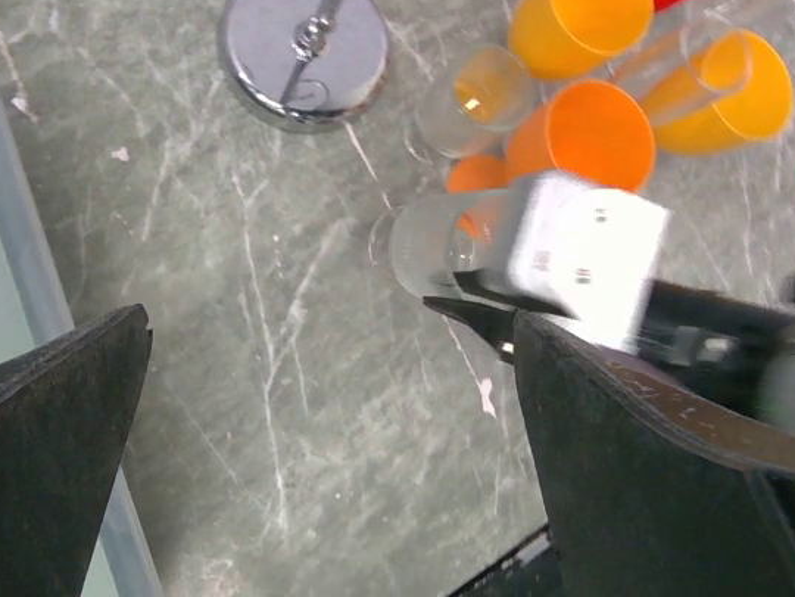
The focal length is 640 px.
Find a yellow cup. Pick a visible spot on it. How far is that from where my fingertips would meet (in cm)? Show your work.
Where the fingertips would meet: pixel (327, 322), depth ≈ 14.9 cm
Yellow cup: pixel (747, 117), depth ≈ 48.0 cm
Forward = object depth − fingertip depth = 48.0 − 14.9 = 33.1 cm
Right of the fingertips ≈ 30.6 cm
Down from the fingertips ≈ -11.6 cm
Distance = √(forward² + right² + down²) = √(33.1² + 30.6² + (-11.6)²) = 46.5 cm
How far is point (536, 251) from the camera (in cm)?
19.6
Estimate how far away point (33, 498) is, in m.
0.10
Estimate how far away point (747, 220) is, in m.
0.66
